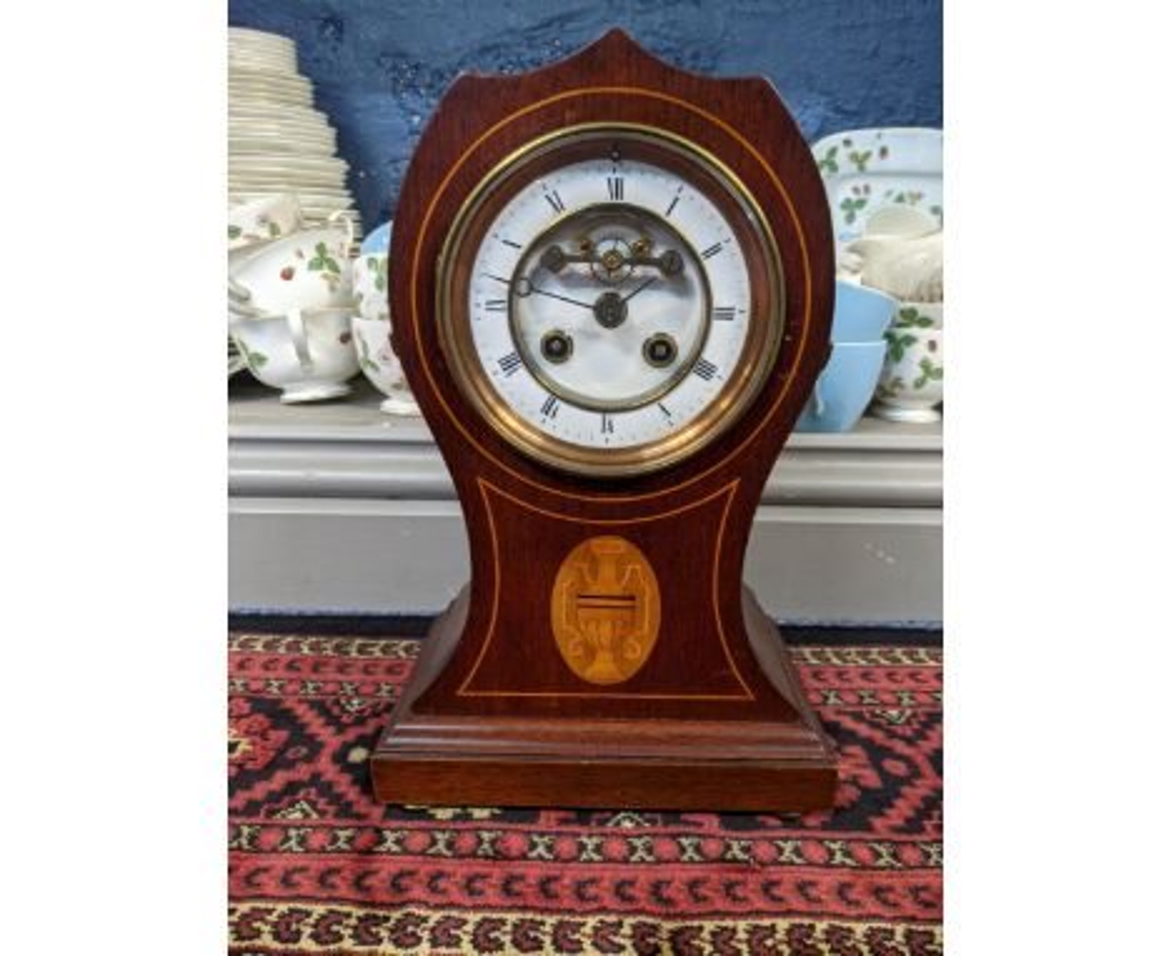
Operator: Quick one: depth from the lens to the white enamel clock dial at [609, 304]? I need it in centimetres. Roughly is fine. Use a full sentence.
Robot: The white enamel clock dial at [609, 304] has a depth from the camera of 56 centimetres.
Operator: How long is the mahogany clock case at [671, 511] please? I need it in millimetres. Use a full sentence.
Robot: The longest side of the mahogany clock case at [671, 511] is approximately 288 millimetres.
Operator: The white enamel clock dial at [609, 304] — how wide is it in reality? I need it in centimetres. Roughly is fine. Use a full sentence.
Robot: The width across the white enamel clock dial at [609, 304] works out to 11 centimetres.
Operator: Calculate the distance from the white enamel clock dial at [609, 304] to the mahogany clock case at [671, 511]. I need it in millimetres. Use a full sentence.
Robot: Measured point to point, the white enamel clock dial at [609, 304] and the mahogany clock case at [671, 511] are 80 millimetres apart.
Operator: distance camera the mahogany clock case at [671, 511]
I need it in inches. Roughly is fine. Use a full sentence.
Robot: Along the camera's viewing axis, the mahogany clock case at [671, 511] is 23 inches out.
